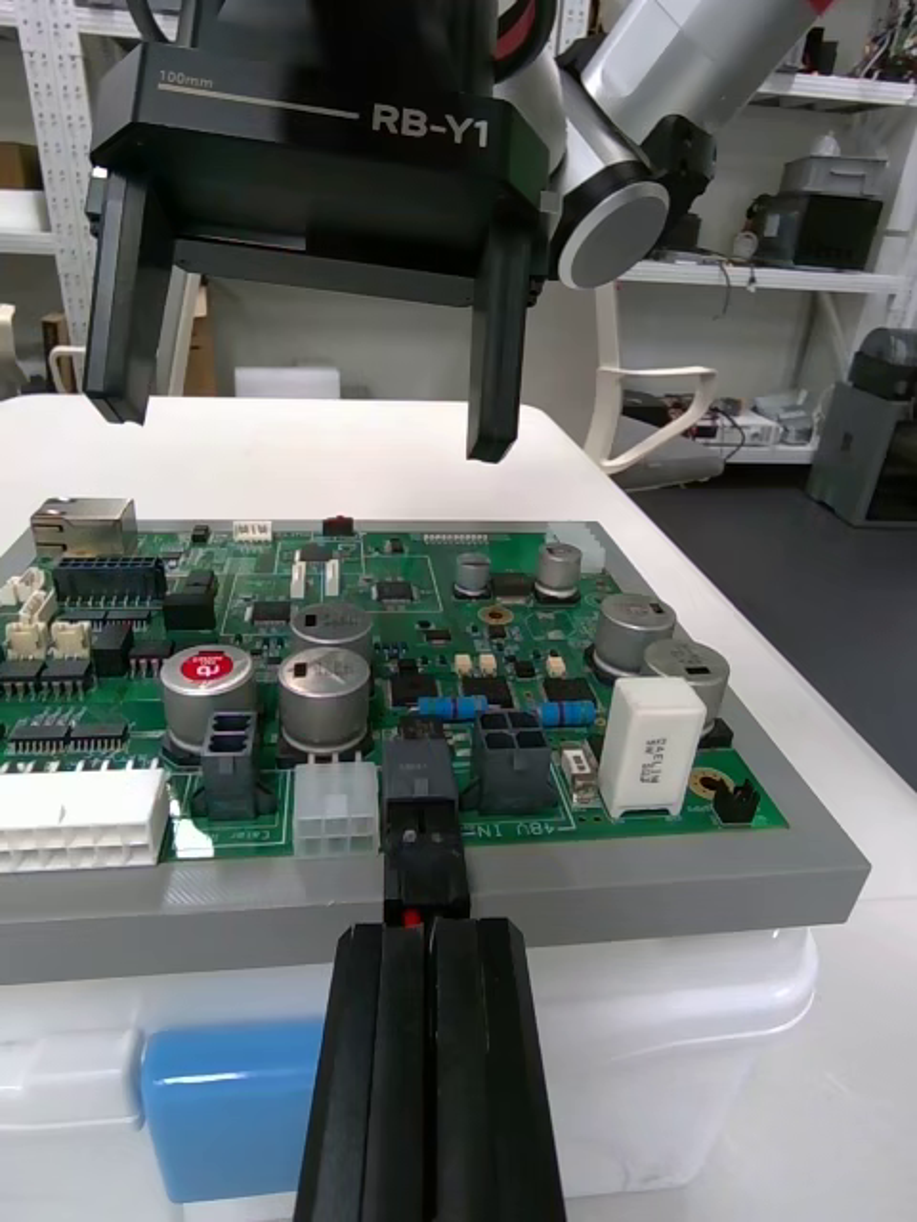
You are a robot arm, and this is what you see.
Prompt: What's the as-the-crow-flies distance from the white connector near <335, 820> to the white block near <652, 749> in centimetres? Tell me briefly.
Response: Close to 5.7 centimeters.

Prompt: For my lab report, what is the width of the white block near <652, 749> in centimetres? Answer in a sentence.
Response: My estimate is 1.6 centimeters.

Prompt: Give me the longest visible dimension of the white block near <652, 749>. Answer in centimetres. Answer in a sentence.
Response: I'd guess 2.6 centimeters.

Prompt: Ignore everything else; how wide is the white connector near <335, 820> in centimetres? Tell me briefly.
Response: About 1.4 centimeters.

